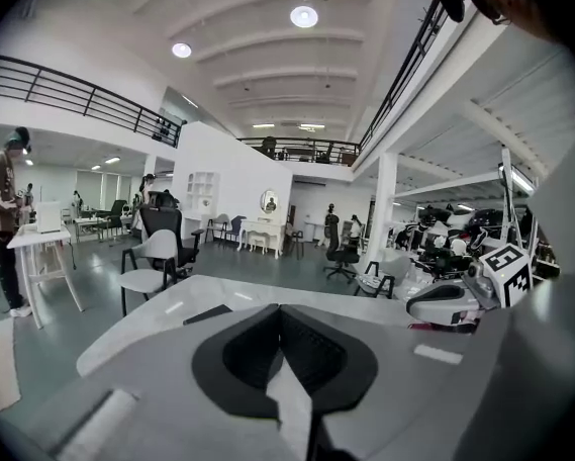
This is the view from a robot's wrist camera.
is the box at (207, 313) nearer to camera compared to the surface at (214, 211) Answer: yes
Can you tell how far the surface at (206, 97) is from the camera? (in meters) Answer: 4.568 meters
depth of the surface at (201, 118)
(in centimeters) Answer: 563.6 centimeters
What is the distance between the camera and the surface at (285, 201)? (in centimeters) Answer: 373.2 centimeters
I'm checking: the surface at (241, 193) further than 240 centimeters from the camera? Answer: yes
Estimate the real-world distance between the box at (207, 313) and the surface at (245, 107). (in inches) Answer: 350.1 inches
